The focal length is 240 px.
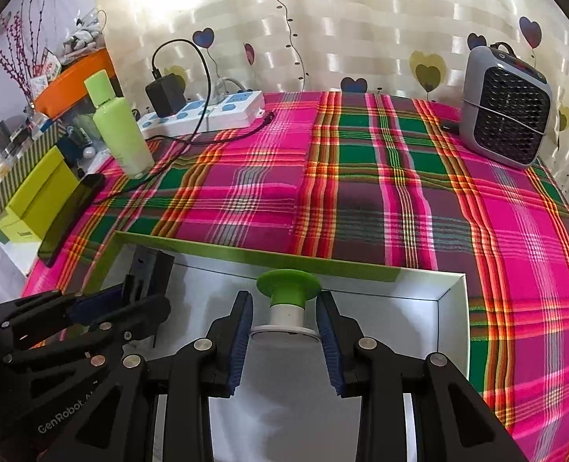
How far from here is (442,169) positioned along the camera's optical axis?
0.640 feet

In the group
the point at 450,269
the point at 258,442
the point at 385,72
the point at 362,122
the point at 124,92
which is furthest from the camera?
the point at 124,92

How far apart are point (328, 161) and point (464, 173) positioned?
0.144m

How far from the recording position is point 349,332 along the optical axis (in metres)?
0.085

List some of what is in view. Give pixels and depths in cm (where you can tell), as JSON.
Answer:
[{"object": "green cap", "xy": [286, 288], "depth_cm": 11.0}, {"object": "plaid cloth", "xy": [361, 179], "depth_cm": 19.9}, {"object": "grey heater", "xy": [506, 105]}]

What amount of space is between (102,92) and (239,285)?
264mm

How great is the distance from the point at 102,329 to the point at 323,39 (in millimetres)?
429

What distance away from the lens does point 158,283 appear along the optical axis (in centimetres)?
13.4

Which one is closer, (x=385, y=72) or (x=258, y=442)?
(x=258, y=442)

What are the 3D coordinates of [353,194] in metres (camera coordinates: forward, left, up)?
(0.188, -0.056, 0.030)

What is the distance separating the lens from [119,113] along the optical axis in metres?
0.206

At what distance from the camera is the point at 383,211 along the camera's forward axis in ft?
0.566

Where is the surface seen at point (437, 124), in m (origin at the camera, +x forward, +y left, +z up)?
(0.247, -0.200, 0.141)

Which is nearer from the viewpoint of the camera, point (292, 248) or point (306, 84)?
point (292, 248)

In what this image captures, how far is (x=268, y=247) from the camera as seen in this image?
17.0 cm

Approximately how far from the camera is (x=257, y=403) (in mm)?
107

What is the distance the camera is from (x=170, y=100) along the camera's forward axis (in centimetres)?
30.1

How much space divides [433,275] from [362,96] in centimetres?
31.2
